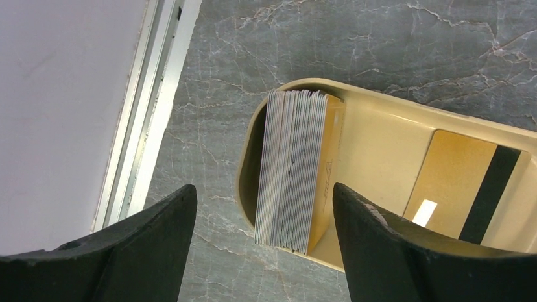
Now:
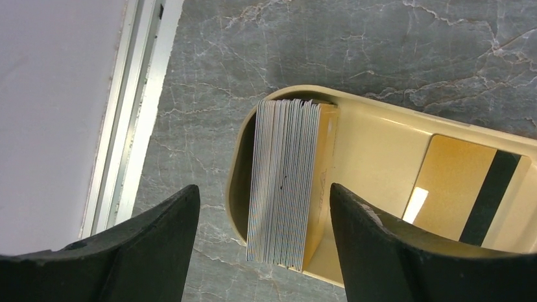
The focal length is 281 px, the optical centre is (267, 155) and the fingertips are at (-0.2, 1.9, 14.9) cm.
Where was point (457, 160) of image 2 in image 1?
[459, 154]
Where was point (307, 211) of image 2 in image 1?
[313, 197]
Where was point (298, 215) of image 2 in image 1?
[303, 202]
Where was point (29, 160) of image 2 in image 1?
[50, 150]
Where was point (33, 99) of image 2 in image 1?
[57, 91]
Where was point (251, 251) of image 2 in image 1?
[258, 240]
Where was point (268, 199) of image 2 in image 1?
[275, 189]
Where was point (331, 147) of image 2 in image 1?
[337, 139]
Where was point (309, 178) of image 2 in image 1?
[315, 166]
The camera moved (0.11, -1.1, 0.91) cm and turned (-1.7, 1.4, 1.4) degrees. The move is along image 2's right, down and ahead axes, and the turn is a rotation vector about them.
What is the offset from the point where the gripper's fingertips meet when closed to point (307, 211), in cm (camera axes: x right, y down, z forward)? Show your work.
Same point in image 1: (313, 197)
Lens distortion: small
With the camera's turn undone = (313, 197) rotated by (1.7, -1.4, -1.4) degrees = (307, 187)
Disparity in y = 187 − 211 = -24 px
Pixels from centre = 187 − 155 = 32 px
Depth = (focal length × move down − pixels from centre × move ahead) ÷ disparity = (281 × (-1.1) − 32 × 0.91) ÷ (-24) = (-309.1 − 29.12) ÷ (-24) = -338.22 ÷ (-24) = 14.1 cm
Right of the camera = (x − centre x) × depth ÷ focal length = (307 − 267) × 14.1 ÷ 281 = 2.0 cm
Down from the camera = (y − centre y) × depth ÷ focal length = (211 − 155) × 14.1 ÷ 281 = 2.8 cm
From the fingertips = (right, down, depth) − fingertips = (2.0, 2.8, 14.1) − (-0.2, 1.9, 14.9) = (2.2, 0.9, -0.8) cm
Would the fingertips close on that exact spot? maybe
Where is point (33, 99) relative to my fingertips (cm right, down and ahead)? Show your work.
Same point in image 1: (57, 91)
Lens distortion: small, but there's too little parallax to triangulate reliably
Depth ≈ 20.6 cm
Right of the camera ≈ -17.4 cm
Down from the camera ≈ -4.2 cm
From the fingertips = (right, down, depth) − fingertips = (-17.4, -4.2, 20.6) − (-0.2, 1.9, 14.9) = (-17.2, -6.1, 5.7) cm
Would the fingertips close on that exact spot? no
